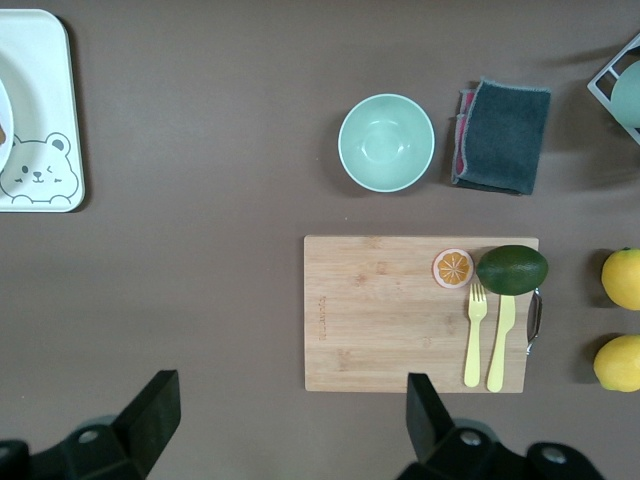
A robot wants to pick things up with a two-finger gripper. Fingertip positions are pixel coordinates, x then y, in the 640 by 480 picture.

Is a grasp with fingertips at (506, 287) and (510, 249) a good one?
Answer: No

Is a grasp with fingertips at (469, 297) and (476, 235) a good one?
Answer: No

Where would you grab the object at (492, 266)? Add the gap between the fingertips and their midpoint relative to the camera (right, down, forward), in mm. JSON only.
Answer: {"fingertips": [[506, 238], [511, 297]], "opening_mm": 82, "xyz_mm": [248, 35, 513]}

